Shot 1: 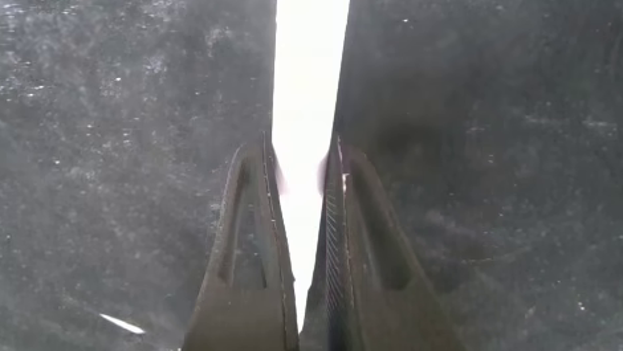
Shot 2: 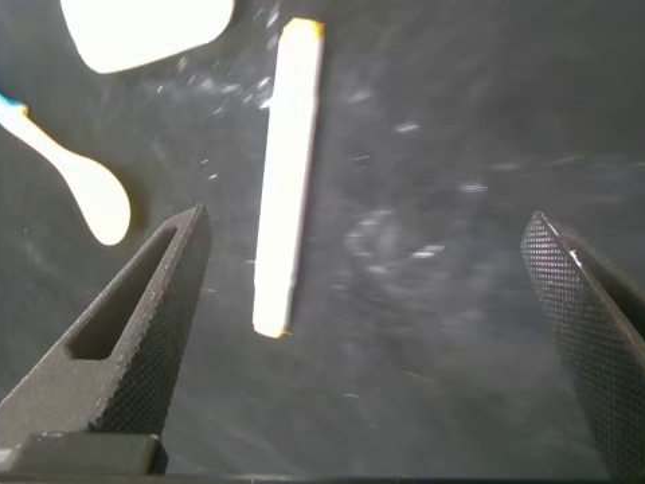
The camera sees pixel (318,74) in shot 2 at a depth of 19.2 cm.
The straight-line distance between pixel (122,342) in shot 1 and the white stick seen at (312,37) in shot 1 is 15.8 cm.
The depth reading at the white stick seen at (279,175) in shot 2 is 20.9 cm.
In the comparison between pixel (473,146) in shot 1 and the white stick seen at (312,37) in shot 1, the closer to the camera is the white stick seen at (312,37) in shot 1.
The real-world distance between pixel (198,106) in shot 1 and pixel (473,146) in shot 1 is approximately 7.9 cm.
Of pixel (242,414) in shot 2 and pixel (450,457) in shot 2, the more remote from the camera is pixel (242,414) in shot 2.
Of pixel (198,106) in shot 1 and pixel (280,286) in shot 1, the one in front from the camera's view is pixel (280,286) in shot 1.
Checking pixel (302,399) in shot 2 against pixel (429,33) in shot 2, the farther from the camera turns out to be pixel (302,399) in shot 2.
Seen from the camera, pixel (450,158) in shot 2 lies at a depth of 18.2 cm.
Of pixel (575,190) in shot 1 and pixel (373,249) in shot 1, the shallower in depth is pixel (373,249) in shot 1.
